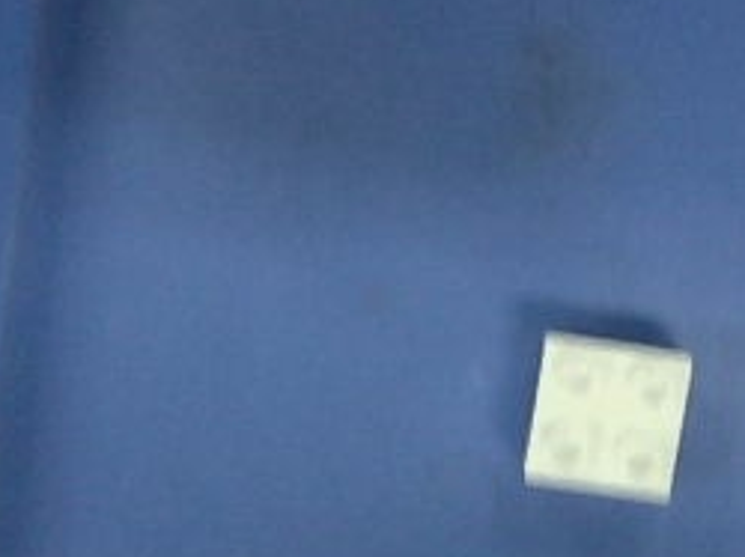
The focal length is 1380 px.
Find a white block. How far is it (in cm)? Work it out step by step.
Location: (609, 406)
Edge pixels: (596, 492), (619, 342)
Span in the image = sqrt((619 - 596)**2 + (492 - 342)**2) = 152 px
Actual span ~ 3.3 cm
Depth = focal length * actual span / span in the image = 1380 * 3.3 / 152 = 30.0 cm
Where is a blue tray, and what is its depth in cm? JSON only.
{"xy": [317, 64], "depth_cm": 30.9}
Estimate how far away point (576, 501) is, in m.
0.324
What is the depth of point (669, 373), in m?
0.300
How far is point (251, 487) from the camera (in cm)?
32.2
